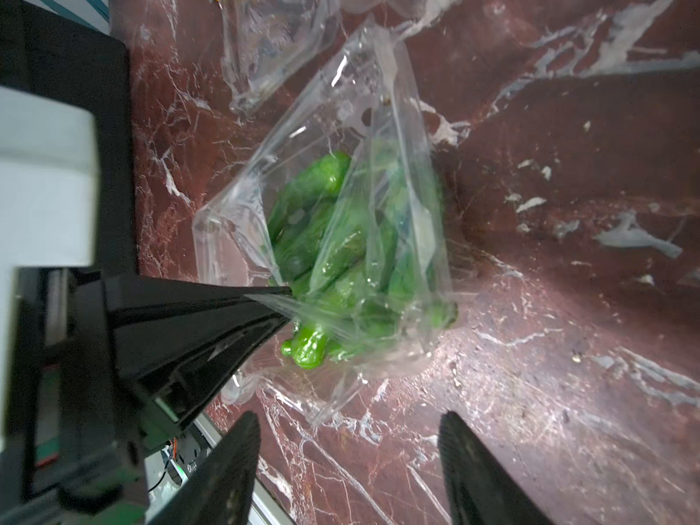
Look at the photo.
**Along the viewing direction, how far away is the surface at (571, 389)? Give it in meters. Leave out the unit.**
0.141

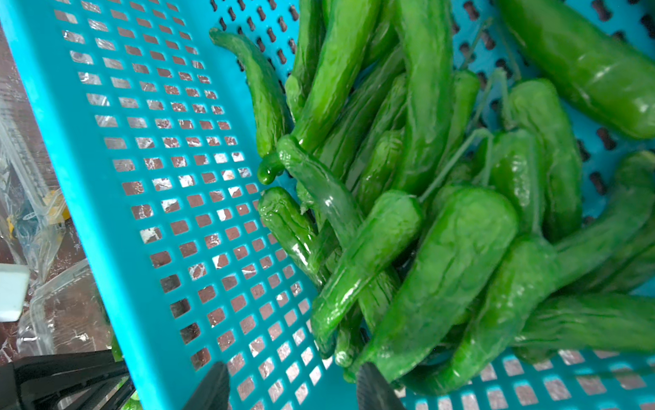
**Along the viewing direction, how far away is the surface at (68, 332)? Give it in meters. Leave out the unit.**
0.294

